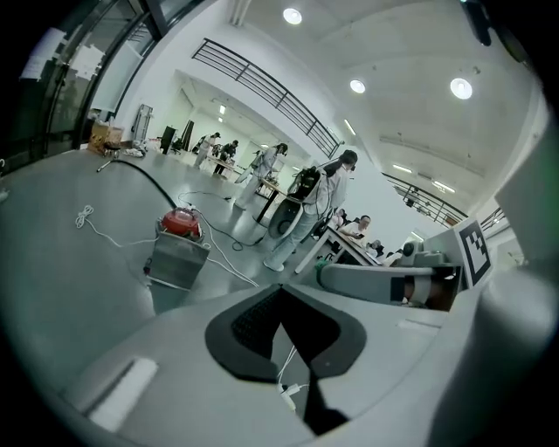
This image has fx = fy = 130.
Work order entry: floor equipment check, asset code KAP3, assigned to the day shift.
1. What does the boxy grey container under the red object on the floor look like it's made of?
It looks like it is made of shiny metal.
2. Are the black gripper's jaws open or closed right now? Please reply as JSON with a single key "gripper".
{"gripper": "open"}
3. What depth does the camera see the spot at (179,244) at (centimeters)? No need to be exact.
Estimated at 58 cm.
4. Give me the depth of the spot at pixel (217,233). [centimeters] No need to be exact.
Roughly 150 cm.
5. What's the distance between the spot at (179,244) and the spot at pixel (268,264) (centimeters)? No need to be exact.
109 cm
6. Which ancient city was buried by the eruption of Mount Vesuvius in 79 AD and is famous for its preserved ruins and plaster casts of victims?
That city was Pompeii.
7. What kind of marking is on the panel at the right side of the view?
A black and white square marker
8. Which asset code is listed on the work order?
The asset code listed is KAP3.
